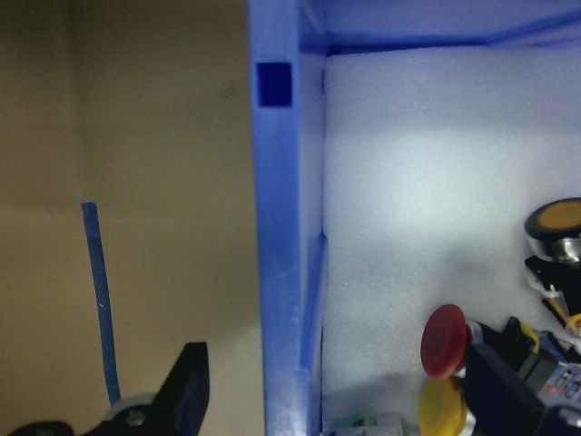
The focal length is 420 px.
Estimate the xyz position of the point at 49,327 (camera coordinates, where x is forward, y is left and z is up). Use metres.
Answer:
(0.301, 0.176, -0.078)

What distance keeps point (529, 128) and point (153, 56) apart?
201 millimetres

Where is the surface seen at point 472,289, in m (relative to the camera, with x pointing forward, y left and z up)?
(0.224, -0.095, -0.038)

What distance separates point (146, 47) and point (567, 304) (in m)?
0.251

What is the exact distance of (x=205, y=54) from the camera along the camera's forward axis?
23.4 cm

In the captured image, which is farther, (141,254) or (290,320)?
(141,254)

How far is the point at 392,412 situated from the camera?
25.1cm

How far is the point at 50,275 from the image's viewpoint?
0.288m

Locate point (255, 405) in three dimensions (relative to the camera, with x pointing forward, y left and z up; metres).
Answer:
(0.298, 0.028, -0.133)

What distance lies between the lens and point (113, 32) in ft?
0.774

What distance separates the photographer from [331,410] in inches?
10.07

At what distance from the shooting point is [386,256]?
0.740ft

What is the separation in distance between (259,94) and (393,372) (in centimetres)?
19.8

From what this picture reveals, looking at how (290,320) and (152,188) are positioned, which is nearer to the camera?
(290,320)

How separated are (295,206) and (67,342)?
0.887 feet

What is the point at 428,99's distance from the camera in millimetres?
200

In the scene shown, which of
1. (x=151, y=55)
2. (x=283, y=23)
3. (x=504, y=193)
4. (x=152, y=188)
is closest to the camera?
(x=283, y=23)

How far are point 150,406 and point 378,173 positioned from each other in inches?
5.91

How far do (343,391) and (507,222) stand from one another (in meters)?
0.134

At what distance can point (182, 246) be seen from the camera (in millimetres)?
269

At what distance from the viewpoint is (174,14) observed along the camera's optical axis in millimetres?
230

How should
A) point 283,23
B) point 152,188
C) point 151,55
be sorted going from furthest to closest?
point 152,188 > point 151,55 > point 283,23

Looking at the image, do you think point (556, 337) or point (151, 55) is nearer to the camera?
point (556, 337)
